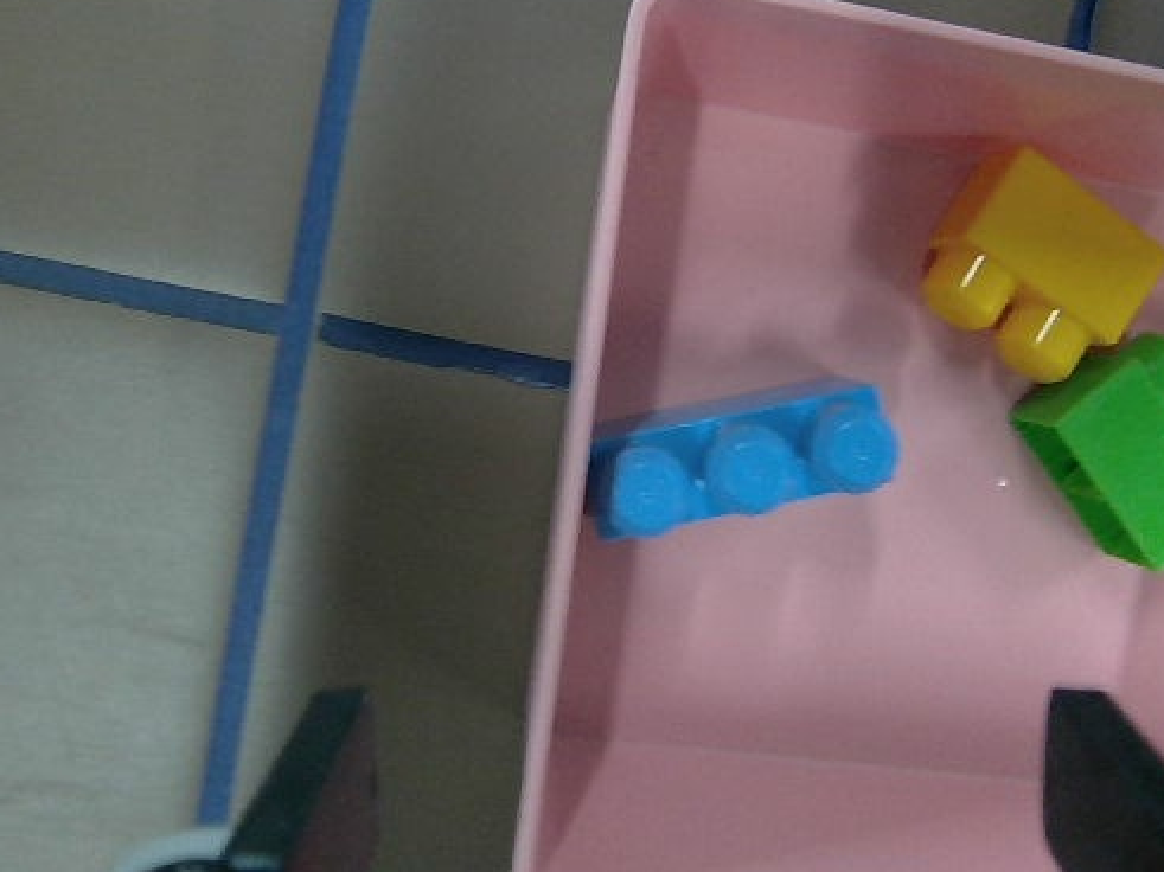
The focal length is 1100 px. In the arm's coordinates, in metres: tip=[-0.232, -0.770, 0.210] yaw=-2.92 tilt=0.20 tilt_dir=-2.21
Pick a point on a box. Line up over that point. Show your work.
Box: pixel (807, 685)
Going straight down, the gripper lands at: (593, 518)
Offset right in the image ≈ 0.079 m
Offset up in the image ≈ -0.070 m
Image right, in the arm's axes = (cos(yaw), sin(yaw)) = (cos(-2.92), sin(-2.92)) = (-0.976, -0.220)
Image up, in the arm's axes = (-sin(yaw), cos(yaw)) = (0.220, -0.976)
Move = offset right · image right + offset up · image up = 0.079 · (-0.976, -0.220) + (-0.070) · (0.220, -0.976) = (-0.093, 0.051) m
Goal = tip + move = (-0.232, -0.770) + (-0.093, 0.051) = (-0.325, -0.719) m
Distance to move = √((-0.093)² + 0.051²) = 0.106 m
Lined up already (within 0.02 m)? 0.106 ≥ 0.02, so no
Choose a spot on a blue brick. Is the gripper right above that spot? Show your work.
Blue brick: pixel (755, 453)
Going straight down, the gripper lands at: (593, 518)
Offset right in the image ≈ 0.045 m
Offset up in the image ≈ 0.019 m
Image right, in the arm's axes = (cos(yaw), sin(yaw)) = (cos(-2.92), sin(-2.92)) = (-0.976, -0.220)
Image up, in the arm's axes = (-sin(yaw), cos(yaw)) = (0.220, -0.976)
Move = offset right · image right + offset up · image up = 0.045 · (-0.976, -0.220) + 0.019 · (0.220, -0.976) = (-0.040, -0.028) m
Goal = tip + move = (-0.232, -0.770) + (-0.040, -0.028) = (-0.272, -0.798) m
Distance to move = √((-0.040)² + (-0.028)²) = 0.049 m
Lined up (within 0.02 m)? 0.049 ≥ 0.02, so no
